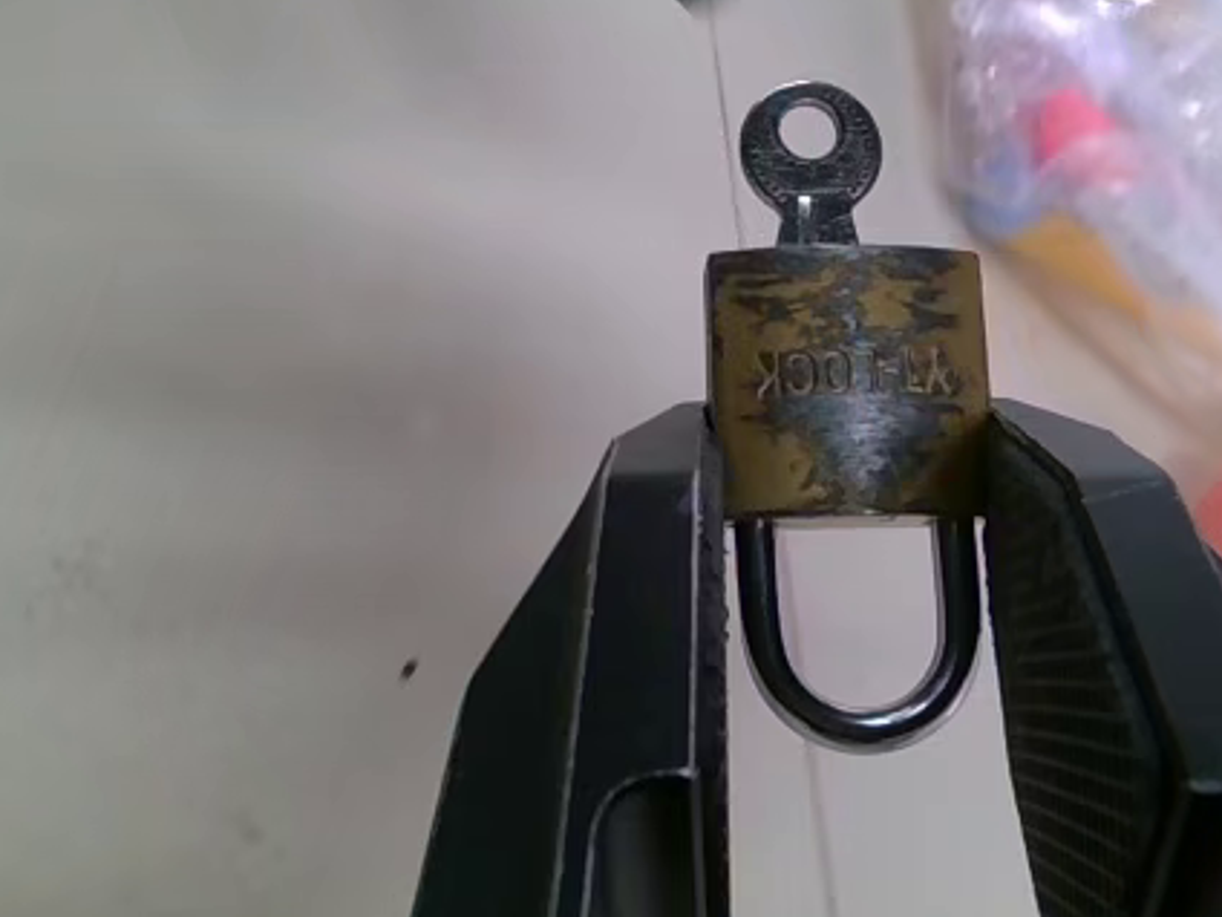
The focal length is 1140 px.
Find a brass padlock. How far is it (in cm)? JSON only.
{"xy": [848, 347], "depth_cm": 9.6}
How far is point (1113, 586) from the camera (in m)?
0.067
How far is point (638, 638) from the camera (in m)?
0.066
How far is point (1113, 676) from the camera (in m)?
0.063
